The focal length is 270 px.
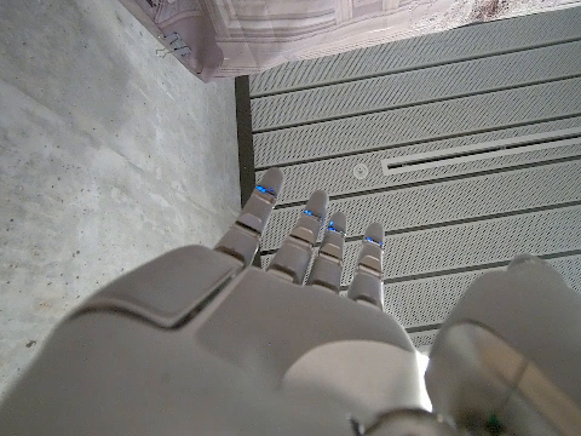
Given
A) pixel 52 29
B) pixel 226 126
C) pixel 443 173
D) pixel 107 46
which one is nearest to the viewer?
pixel 52 29

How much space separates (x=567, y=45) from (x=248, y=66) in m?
1.72

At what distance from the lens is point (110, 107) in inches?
27.54

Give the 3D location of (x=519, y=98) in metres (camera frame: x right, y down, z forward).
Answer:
(1.163, -0.562, 1.212)

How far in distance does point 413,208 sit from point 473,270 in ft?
1.20

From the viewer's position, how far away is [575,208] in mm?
1025

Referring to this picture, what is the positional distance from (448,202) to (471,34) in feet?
3.02

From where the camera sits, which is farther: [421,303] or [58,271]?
[421,303]

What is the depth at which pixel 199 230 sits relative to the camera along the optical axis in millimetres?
991

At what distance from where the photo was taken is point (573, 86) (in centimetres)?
116.8

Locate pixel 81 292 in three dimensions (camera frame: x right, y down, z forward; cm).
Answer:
(-37.1, 12.7, 55.6)

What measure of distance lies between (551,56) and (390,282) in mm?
1403

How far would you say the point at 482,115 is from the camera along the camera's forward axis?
1.23 m

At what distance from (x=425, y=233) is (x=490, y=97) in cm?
75.8

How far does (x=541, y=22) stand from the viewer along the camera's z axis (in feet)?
4.24

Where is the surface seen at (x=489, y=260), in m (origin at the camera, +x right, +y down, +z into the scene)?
(0.883, 0.175, 1.060)

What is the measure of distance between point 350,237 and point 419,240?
1.040 ft

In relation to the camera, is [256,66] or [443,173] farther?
[443,173]

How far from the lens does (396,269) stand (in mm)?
1147

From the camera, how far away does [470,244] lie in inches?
43.16

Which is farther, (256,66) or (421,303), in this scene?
(421,303)

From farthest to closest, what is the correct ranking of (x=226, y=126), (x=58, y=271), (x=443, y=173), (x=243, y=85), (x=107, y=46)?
(x=243, y=85)
(x=226, y=126)
(x=443, y=173)
(x=107, y=46)
(x=58, y=271)

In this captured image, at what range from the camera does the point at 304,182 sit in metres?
1.36
